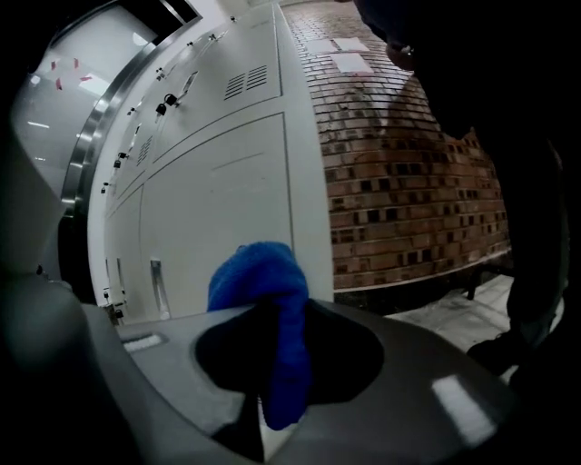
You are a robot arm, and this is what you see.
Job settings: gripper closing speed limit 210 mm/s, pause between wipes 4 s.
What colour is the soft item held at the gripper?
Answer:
It is a bright blue.
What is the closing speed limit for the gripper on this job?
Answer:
210 mm/s
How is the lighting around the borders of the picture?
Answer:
The borders are very dark, with much of the edge fading to black.
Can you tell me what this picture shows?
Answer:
A wide-angle view past a gripper holding a piece of fabric, with pale metal cabinet doors, a brick wall and a person in dark clothing at the right.
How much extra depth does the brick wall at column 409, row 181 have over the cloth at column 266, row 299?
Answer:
about 363 millimetres
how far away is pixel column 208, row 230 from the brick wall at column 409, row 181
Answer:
about 698 millimetres
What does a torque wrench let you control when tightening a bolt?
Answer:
The amount of torque applied
